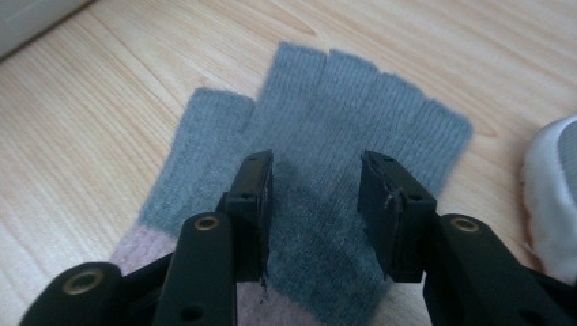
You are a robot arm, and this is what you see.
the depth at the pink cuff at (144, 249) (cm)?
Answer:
11.0 cm
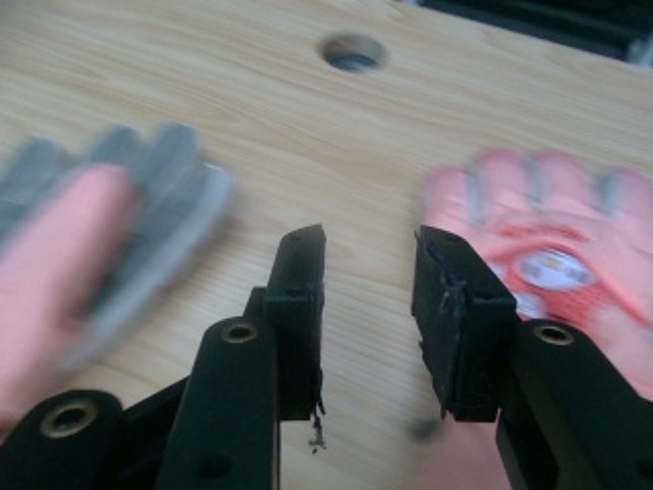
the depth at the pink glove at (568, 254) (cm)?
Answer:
17.4 cm
